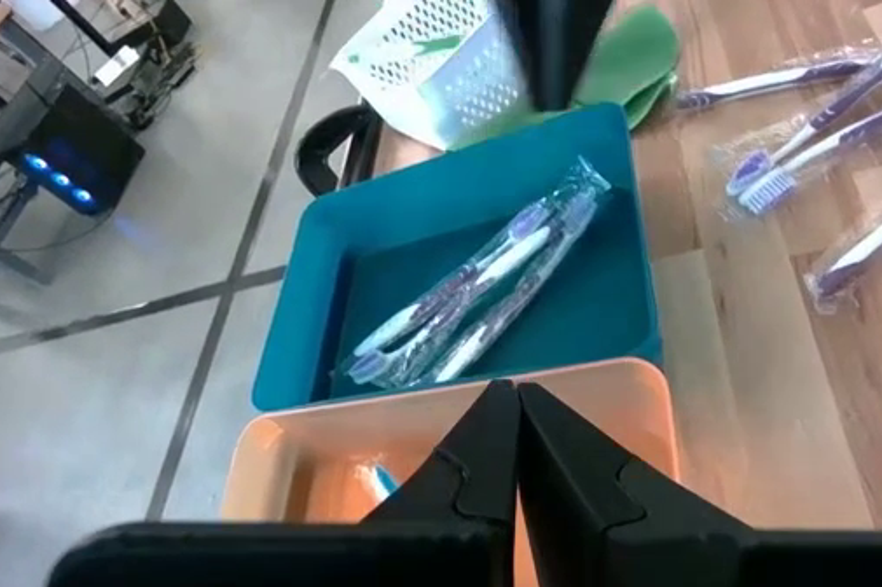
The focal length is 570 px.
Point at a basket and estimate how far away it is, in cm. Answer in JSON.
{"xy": [456, 51], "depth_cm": 43.6}
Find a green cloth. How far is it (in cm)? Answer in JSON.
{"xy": [627, 75], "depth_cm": 44.9}
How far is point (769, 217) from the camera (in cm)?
34.1
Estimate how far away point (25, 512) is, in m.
2.131
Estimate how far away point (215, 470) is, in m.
1.759
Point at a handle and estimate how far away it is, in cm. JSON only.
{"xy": [344, 123], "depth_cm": 57.1}
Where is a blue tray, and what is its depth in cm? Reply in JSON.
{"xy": [395, 229], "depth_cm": 46.2}
